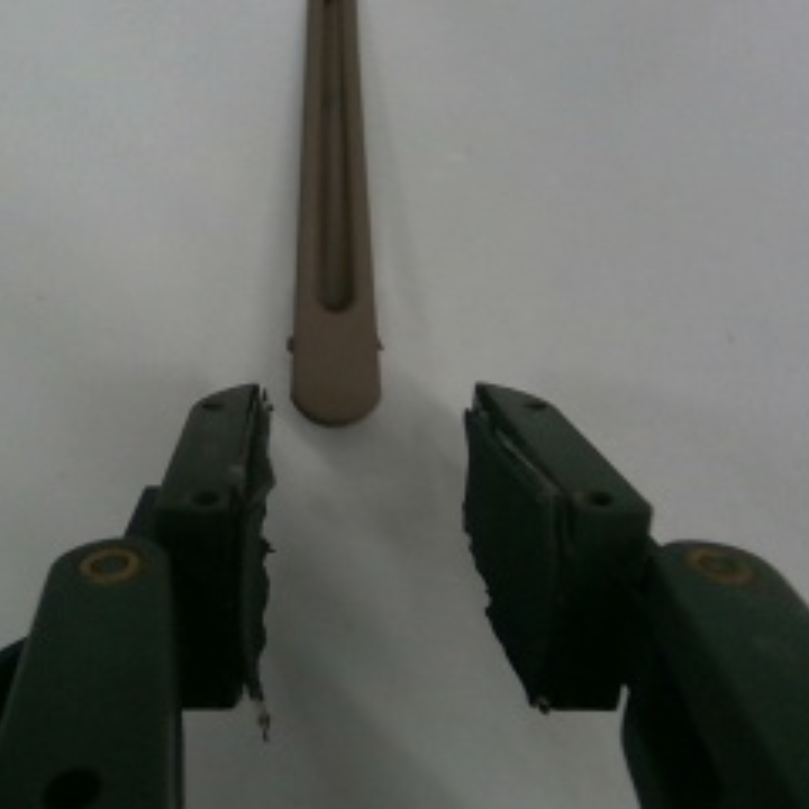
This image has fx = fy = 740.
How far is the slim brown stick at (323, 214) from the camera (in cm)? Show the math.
Real size ≈ 1.1 cm
Edges: (298, 214), (369, 214)
Size in pixels = 369 − 298 = 71 px
Depth = focal length × real size / size in pixels = 740 × 1.1 / 71 = 11.5 cm
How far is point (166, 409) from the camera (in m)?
0.13
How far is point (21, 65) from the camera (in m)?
0.13
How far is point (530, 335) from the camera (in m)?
0.12
